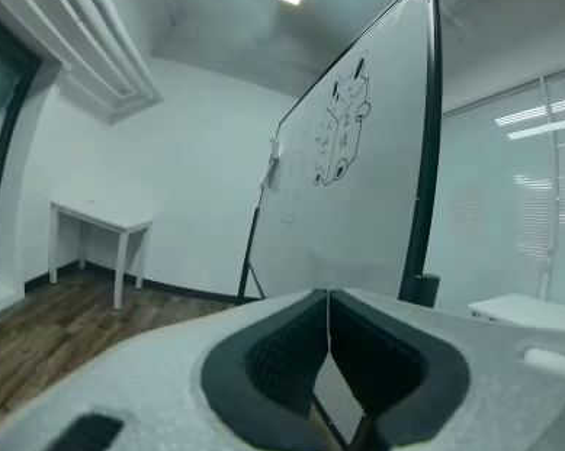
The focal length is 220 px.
How much further from the lens than pixel 468,93 is pixel 231,151, in meters? Roughly is fine.
approx. 1.0 m
How much further from the lens than pixel 254,12 is pixel 298,39, in meters? Roughly is fine.
approx. 0.4 m
How far is pixel 468,93 located from pixel 175,184, in meters? Roughly is fine.
approx. 3.1 m
Estimate the real-world distance between pixel 250,113 and pixel 231,151. In meters, please. Roughly is fine.
approx. 0.5 m
pixel 175,184 further than 5 m from cam
no
